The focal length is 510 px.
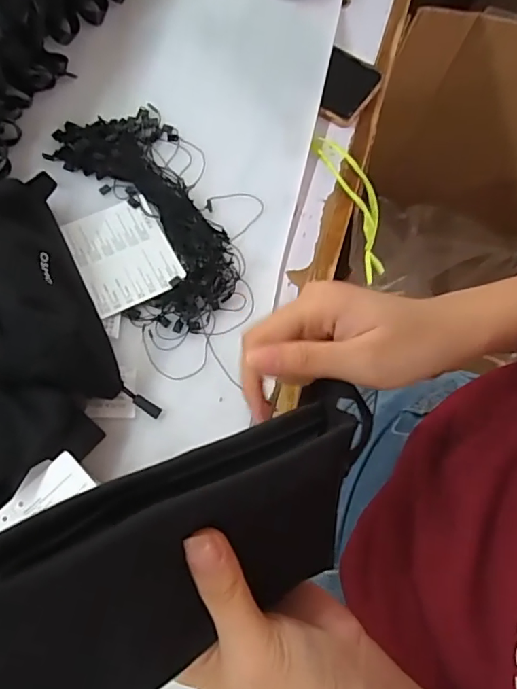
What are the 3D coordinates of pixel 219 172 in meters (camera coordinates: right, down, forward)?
(-0.039, -0.161, 0.480)

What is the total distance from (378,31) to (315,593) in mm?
576

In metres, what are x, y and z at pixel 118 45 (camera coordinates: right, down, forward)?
(-0.146, -0.306, 0.514)

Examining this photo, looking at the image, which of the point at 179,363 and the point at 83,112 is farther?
the point at 83,112

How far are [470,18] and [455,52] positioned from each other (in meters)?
0.067

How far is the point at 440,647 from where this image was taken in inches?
10.94

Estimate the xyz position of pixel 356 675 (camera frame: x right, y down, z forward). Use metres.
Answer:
(0.041, 0.144, 0.226)

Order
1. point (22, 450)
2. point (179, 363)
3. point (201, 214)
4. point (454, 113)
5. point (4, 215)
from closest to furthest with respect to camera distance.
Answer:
point (22, 450) < point (4, 215) < point (179, 363) < point (201, 214) < point (454, 113)

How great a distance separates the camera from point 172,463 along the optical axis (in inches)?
7.47

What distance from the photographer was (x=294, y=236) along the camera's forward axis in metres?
0.481

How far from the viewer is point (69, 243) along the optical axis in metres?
0.438

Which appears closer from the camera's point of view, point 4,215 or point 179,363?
point 4,215

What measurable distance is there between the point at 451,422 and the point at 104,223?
1.068ft

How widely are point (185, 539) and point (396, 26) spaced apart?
0.602 metres

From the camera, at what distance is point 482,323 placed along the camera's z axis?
11.65 inches

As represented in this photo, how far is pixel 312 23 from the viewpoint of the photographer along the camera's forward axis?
53.9 cm

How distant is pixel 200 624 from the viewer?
0.199m

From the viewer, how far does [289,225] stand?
1.564ft

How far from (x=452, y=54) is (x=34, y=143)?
763 mm

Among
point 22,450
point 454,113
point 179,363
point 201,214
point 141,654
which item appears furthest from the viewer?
point 454,113

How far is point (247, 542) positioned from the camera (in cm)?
20.8

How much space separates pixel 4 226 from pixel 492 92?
0.962 meters

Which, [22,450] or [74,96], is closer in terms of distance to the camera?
[22,450]
